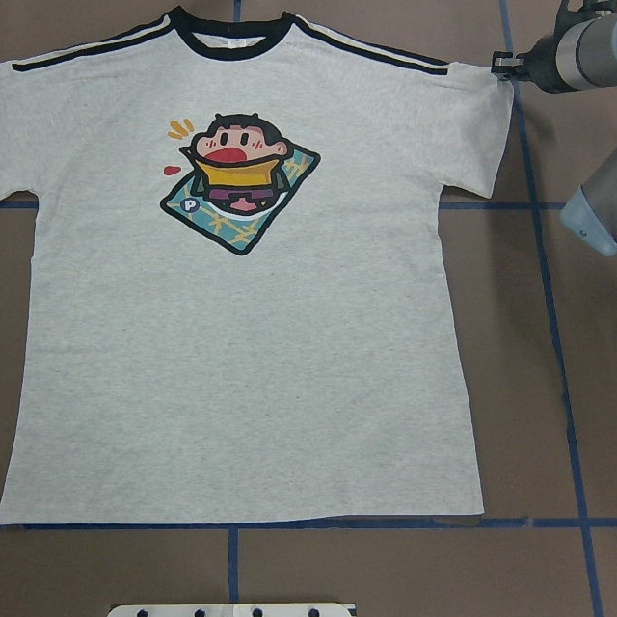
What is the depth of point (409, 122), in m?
0.943
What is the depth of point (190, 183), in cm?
90.5
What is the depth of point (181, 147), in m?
0.929
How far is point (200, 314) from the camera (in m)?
0.841
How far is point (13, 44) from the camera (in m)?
0.980
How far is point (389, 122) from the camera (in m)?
0.938
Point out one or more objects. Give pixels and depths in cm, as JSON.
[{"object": "grey cartoon print t-shirt", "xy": [239, 305], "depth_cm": 84.5}]
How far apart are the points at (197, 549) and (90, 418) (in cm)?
19.4
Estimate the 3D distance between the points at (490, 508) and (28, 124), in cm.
76.8
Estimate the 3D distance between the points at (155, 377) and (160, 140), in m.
0.332
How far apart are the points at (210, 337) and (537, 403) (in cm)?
40.1
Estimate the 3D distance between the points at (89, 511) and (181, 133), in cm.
50.3
